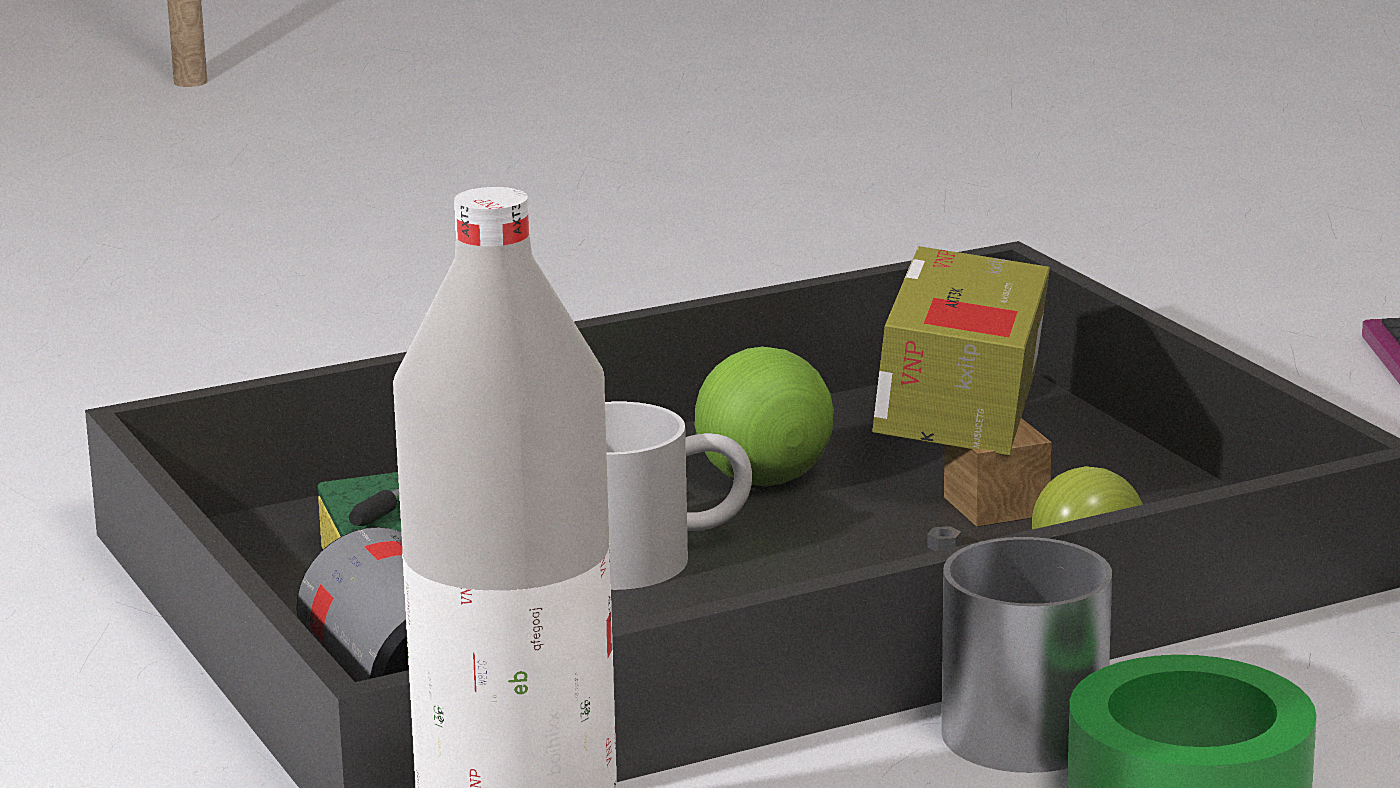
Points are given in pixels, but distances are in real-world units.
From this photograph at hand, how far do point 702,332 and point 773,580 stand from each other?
24.5 centimetres

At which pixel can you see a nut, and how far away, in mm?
(943,538), 1686 mm

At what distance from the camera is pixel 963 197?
229.1cm

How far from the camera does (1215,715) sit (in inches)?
57.21

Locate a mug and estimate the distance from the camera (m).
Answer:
(1020, 648), 1.437 m

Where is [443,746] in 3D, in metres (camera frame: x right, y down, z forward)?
(-0.109, 0.150, 1.326)

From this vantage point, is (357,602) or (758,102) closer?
(357,602)

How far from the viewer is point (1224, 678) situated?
1.44m

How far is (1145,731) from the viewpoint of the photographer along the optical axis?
57.35 inches

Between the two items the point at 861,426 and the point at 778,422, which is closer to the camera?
the point at 778,422

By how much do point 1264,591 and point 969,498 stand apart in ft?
0.63

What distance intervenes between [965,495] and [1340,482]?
22.2 centimetres

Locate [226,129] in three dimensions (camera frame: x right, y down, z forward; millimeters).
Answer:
(-378, -211, 2492)

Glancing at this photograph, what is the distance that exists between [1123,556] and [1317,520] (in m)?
0.12

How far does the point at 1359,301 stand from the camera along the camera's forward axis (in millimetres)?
2064

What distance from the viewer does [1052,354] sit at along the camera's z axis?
1.92 meters

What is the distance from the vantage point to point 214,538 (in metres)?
1.54

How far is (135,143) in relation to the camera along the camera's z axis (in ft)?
8.07

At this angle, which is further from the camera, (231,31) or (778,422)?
(231,31)
